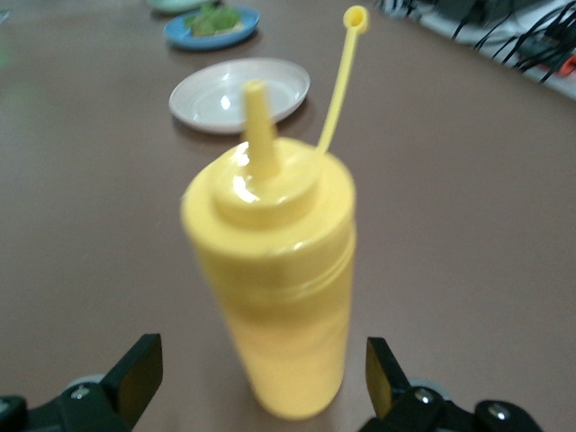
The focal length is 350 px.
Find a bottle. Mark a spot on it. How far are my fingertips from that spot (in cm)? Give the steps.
Where the fingertips would meet: pixel (267, 344), depth ≈ 16.4 cm
Bottle: pixel (280, 269), depth ≈ 11.3 cm
Ahead = object depth - fingertip depth = 11.3 - 16.4 = -5.1 cm
Right of the fingertips ≈ 0.8 cm
Down from the fingertips ≈ -4.3 cm
Total distance = sqrt(ahead^2 + right^2 + down^2) = sqrt((-5.1)^2 + 0.8^2 + (-4.3)^2) = 6.7 cm
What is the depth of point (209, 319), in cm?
27.2
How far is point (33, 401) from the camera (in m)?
0.239
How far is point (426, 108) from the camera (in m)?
0.464
